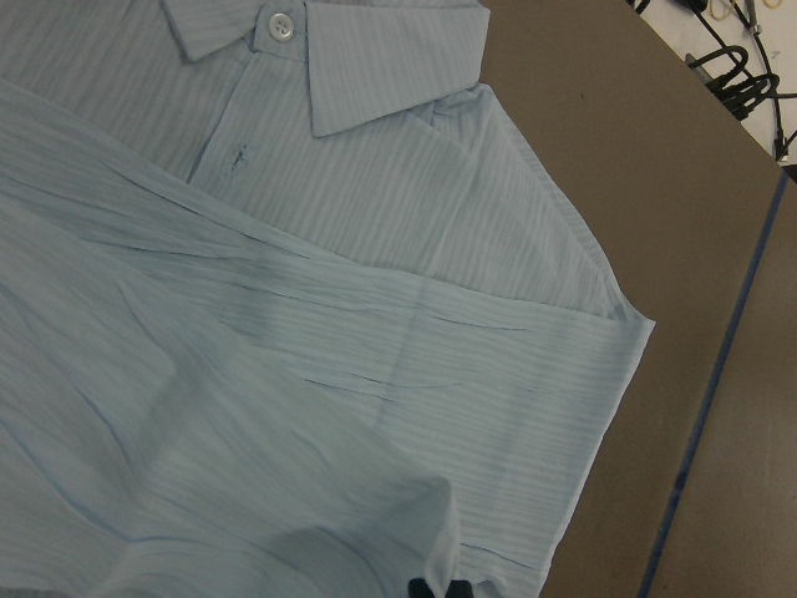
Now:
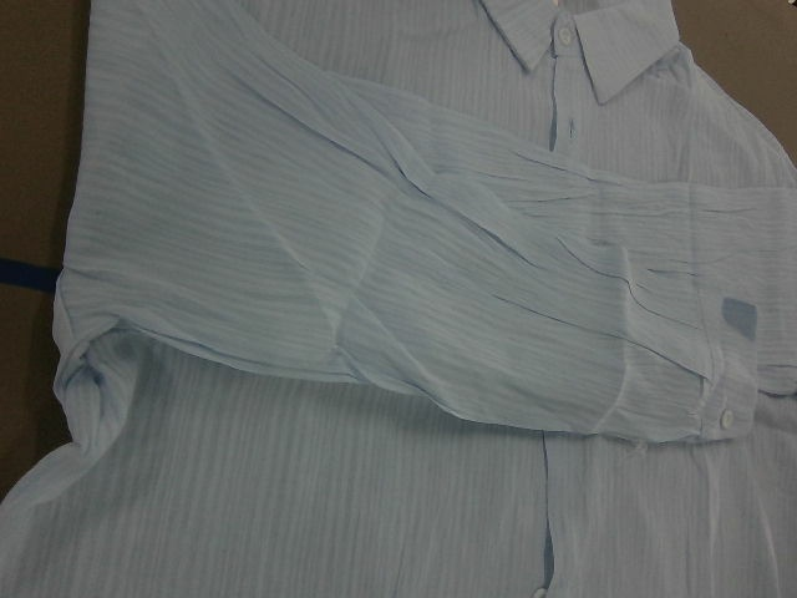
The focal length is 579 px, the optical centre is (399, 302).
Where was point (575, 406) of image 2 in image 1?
[58, 556]
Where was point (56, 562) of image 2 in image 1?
out of view
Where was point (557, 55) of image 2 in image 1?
[257, 49]
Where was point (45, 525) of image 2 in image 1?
out of view
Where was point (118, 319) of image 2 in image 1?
out of view
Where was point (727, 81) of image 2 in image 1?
[553, 156]
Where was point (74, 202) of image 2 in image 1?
out of view
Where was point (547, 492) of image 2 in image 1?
out of view
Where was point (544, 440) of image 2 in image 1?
out of view
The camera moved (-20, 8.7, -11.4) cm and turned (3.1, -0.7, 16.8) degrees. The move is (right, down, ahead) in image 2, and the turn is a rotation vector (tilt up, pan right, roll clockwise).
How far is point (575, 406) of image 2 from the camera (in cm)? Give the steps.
In image 1: (58, 556)
Lens distortion: small
With the camera's turn undone = (58, 556) rotated by (-3.1, 0.7, -16.8) degrees = (152, 682)
Shift in x = 152 - 575 = -423 px
Pixels from centre = 152 - 399 = -247 px
Depth = (focal length * move right - pixels from centre * move ahead) / shift = (579 * (-20) - (-247) * (-11.4)) / (-423) = (-11580 - 2815.8) / (-423) = -14395.8 / (-423) = 34.0 cm
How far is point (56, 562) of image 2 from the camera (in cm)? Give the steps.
In image 1: out of view, so can't triangulate
Estimated depth ~ 22.6 cm
